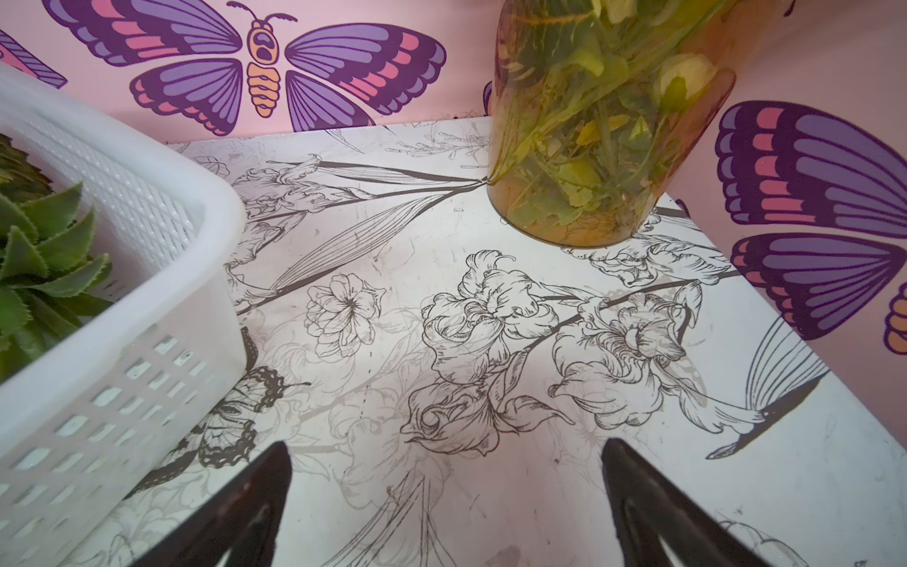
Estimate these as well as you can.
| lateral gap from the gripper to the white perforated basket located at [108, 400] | left 12cm |
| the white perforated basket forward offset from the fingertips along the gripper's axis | 2cm |
